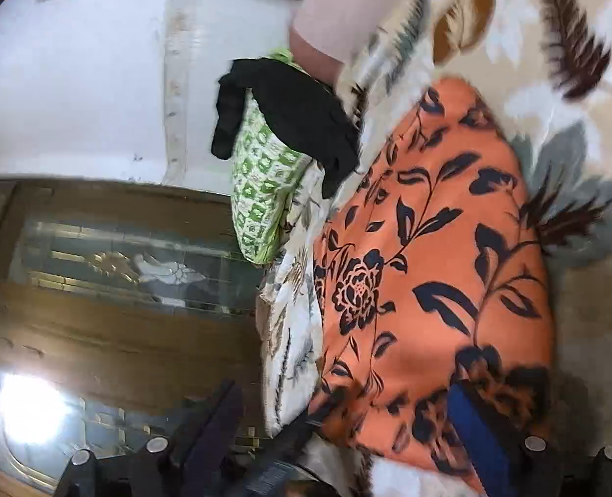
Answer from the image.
**checking depth order, pixel x=430, y=372 or pixel x=334, y=265 nearer the camera? Answer in JSON.**
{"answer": "pixel x=430, y=372"}

**For my depth test, please say which of pixel x=106, y=333 and pixel x=412, y=390 is the farther object. Answer in JSON.**
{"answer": "pixel x=106, y=333"}

**I'd like to know the distance between pixel x=384, y=114 and pixel x=506, y=179. Answer in centimetres. Roughly is fine. Answer in JSON.**
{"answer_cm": 32}

**what's the real distance pixel x=412, y=390 to pixel x=212, y=405
Answer in centimetres. Roughly is fine. Answer in JSON.**
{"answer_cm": 12}

**Pixel x=212, y=405 — depth? Answer in centimetres. Roughly is fine. Answer in JSON.**
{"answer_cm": 9}

**How far does the camera sit from pixel x=384, y=114? Answer in centimetres. Roughly is fine. Answer in JSON.**
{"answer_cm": 41}

**Camera distance of pixel x=506, y=179? Answer in centimetres. Roughly is fine. Answer in JSON.**
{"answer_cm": 14}

